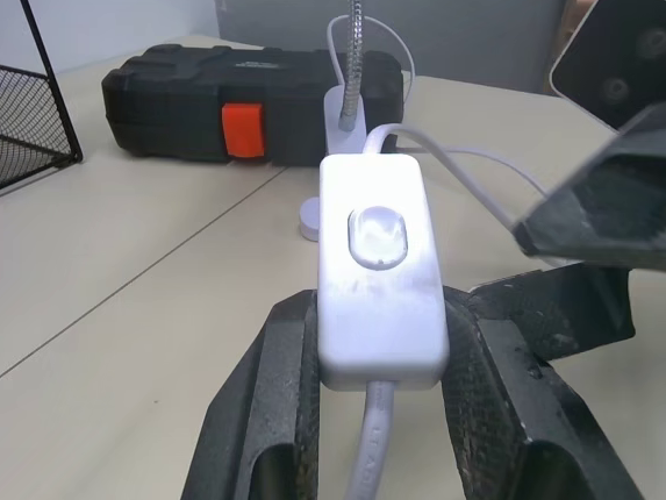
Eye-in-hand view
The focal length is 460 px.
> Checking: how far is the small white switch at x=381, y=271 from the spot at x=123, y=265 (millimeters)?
234 millimeters
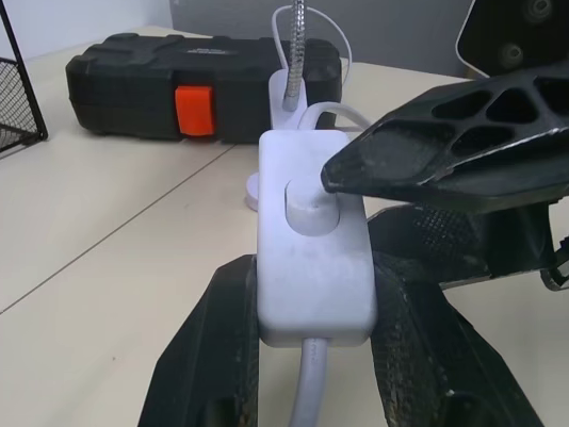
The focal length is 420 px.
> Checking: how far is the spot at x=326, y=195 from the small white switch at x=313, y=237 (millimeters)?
9 millimeters
